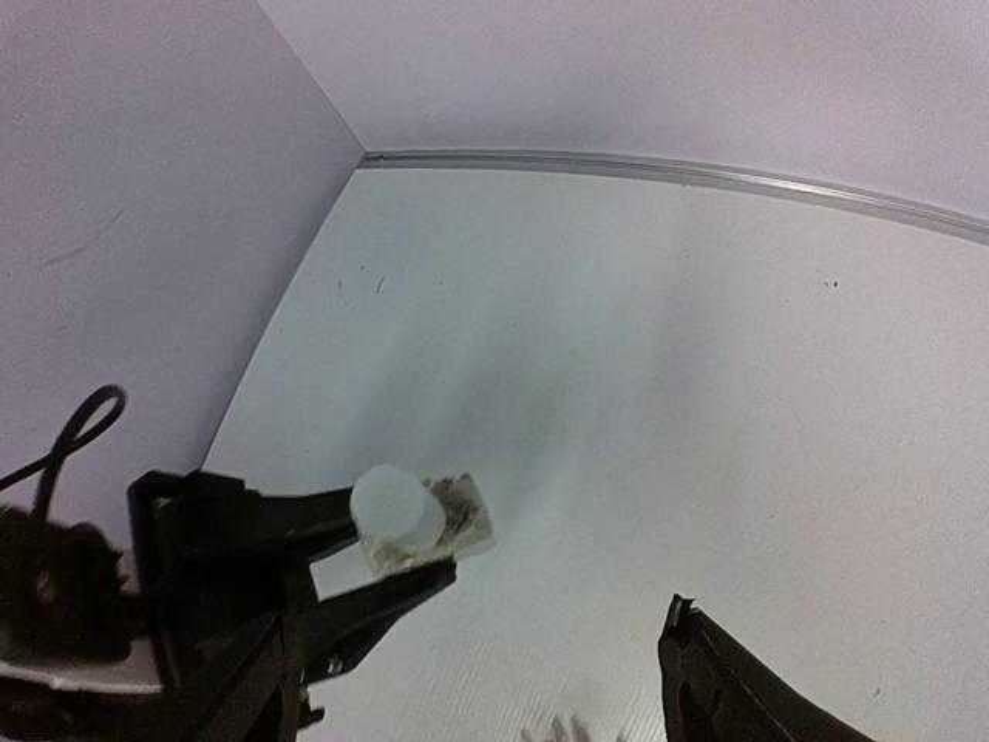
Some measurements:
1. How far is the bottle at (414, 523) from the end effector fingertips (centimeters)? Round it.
5 cm
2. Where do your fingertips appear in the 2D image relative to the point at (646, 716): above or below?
above
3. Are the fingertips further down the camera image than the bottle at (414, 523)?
yes
